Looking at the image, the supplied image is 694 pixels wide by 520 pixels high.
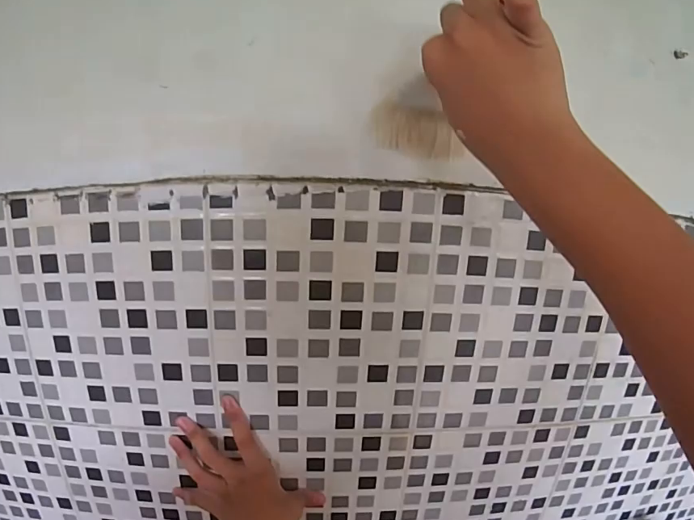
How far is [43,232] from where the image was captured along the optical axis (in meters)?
0.403

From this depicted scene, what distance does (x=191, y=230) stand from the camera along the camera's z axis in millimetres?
415

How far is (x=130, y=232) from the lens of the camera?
1.348 feet

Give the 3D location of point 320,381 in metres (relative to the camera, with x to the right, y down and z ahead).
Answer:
(-0.026, 0.117, 0.468)

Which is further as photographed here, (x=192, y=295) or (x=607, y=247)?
(x=192, y=295)

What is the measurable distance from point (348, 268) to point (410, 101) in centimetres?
15.6

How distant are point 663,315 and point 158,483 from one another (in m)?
0.518

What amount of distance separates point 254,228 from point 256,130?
0.283 ft

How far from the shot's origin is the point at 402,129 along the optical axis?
417 millimetres

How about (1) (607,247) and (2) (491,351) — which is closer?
(1) (607,247)

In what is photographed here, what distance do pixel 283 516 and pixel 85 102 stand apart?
44.1 centimetres

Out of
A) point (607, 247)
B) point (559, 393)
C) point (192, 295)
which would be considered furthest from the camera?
point (559, 393)

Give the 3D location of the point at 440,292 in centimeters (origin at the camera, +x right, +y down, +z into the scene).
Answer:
(8.6, 2.9, 45.3)

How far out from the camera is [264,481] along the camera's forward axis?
0.461 meters

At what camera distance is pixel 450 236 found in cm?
44.0

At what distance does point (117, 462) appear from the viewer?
1.566ft

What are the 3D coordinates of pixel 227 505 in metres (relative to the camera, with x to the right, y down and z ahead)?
(-0.122, 0.246, 0.449)

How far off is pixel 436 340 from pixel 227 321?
0.198 m

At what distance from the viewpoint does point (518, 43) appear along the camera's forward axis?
24.4 centimetres

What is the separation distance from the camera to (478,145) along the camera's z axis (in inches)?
10.69

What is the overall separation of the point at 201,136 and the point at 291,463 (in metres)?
0.342

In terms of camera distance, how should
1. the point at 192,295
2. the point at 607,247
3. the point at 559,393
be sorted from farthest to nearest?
1. the point at 559,393
2. the point at 192,295
3. the point at 607,247
